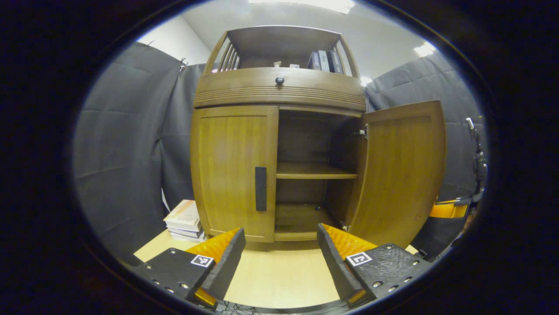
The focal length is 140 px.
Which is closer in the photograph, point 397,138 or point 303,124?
point 397,138

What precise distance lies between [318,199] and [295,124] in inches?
20.69

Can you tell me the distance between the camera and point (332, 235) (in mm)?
115

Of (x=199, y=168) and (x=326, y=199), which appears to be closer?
(x=199, y=168)

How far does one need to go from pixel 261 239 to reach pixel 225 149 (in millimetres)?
405

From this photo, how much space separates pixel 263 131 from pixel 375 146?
1.122 feet

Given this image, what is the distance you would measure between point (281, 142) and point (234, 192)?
16.97 inches

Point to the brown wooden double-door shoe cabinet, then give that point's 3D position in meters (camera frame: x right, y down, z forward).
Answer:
[279,91], at (0.001, -0.237, 0.385)

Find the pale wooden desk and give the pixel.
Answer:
[279, 275]

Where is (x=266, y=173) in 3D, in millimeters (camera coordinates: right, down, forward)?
(-39, 47, 418)

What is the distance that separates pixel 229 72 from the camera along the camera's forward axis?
1.239 feet

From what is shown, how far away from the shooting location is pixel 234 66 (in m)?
0.656

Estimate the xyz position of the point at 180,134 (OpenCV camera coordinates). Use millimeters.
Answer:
(-752, -217, 846)

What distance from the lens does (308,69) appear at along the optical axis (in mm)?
375

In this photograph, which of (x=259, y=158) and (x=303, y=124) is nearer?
(x=259, y=158)

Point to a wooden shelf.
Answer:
(315, 170)

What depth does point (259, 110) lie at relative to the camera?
395 mm

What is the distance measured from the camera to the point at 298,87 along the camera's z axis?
382 mm

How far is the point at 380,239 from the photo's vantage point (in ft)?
0.808

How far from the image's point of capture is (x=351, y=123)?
0.476 meters
